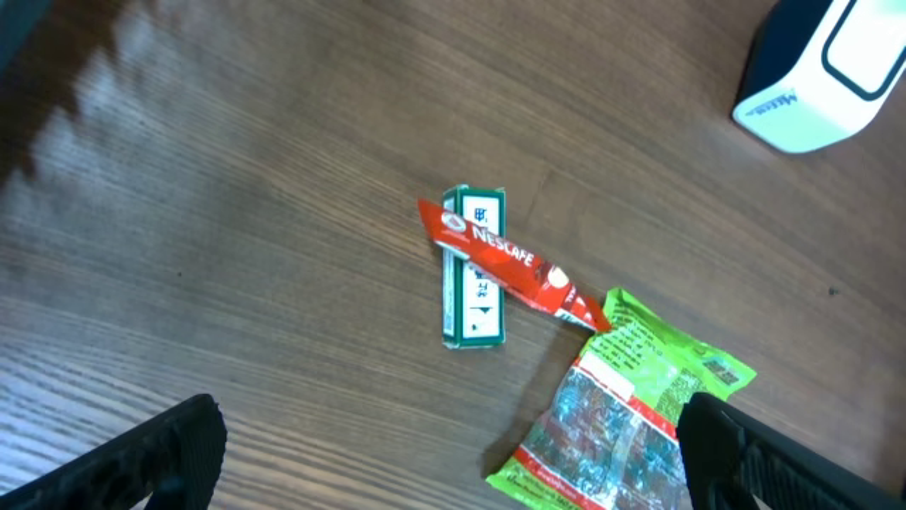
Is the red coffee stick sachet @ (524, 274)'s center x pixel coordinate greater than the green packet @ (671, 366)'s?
No
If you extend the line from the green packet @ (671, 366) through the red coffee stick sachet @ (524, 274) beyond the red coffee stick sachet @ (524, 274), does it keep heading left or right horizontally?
Left
